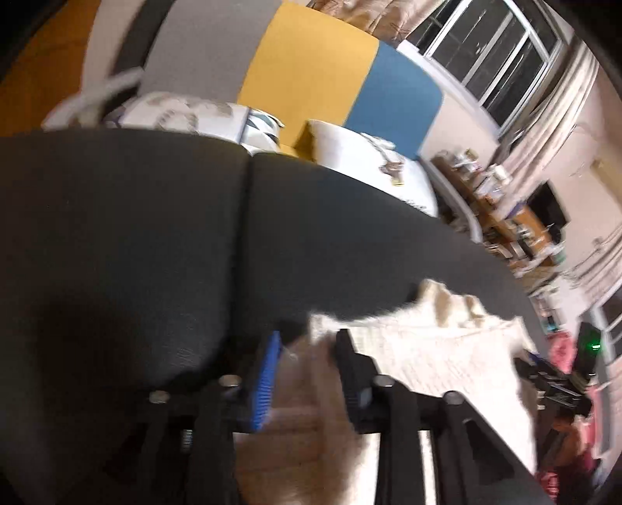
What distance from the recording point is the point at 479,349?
0.565 ft

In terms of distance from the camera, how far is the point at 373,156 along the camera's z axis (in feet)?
2.178

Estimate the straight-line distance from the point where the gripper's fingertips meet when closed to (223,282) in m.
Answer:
0.061

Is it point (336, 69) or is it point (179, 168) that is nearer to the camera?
point (179, 168)

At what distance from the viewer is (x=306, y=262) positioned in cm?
18.8

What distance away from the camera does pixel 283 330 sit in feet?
0.472

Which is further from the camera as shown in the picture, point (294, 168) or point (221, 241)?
point (294, 168)

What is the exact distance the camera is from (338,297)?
17.8 cm

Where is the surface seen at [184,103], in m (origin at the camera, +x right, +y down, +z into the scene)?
(-0.314, -0.436, 0.450)

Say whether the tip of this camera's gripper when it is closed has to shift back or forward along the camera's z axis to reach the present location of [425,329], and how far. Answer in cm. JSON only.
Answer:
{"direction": "forward", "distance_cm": 2.8}

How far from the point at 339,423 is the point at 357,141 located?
75.9cm

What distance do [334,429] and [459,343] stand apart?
13.9 cm

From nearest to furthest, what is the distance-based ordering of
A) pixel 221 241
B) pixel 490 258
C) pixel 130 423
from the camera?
pixel 130 423
pixel 221 241
pixel 490 258

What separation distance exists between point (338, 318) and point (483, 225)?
3.934ft

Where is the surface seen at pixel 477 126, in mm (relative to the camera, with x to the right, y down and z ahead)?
(1071, -898, 993)

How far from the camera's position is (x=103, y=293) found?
0.344ft

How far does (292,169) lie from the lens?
271 mm

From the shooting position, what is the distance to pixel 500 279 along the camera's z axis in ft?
1.334

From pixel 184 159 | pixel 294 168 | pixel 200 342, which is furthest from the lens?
pixel 294 168

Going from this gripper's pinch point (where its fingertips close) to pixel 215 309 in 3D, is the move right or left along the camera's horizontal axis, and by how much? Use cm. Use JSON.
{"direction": "left", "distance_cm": 5.3}

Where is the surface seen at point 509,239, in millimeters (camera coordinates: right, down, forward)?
(1285, -202, 1096)

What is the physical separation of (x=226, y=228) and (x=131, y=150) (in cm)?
15.9

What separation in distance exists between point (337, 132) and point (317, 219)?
59.0 centimetres

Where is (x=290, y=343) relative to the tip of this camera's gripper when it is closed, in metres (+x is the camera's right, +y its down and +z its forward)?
(-0.009, 0.009, 0.010)

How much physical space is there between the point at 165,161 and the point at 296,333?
20.7 cm

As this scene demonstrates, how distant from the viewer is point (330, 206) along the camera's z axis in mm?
252

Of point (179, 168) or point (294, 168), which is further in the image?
point (294, 168)
